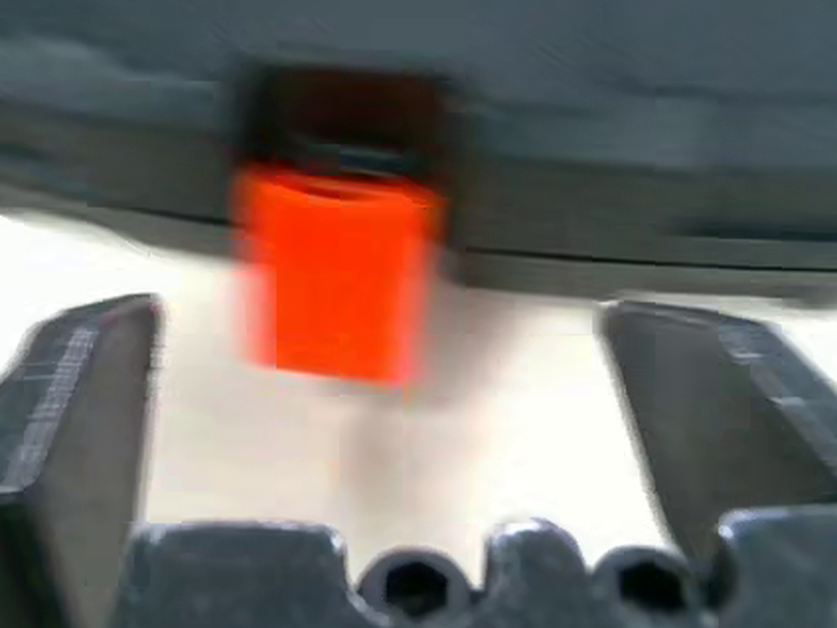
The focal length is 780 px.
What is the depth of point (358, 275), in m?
0.12
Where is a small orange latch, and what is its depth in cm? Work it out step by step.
Location: (336, 247)
Endpoints: (321, 374), (341, 178)
Apparent size = sqrt((341 - 321)^2 + (374 - 178)^2) = 197 px
Real size: about 3.2 cm
Distance = focal length * real size / apparent size = 780 * 3.2 / 197 = 12.7 cm
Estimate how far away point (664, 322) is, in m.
0.09
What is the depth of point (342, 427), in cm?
15.7
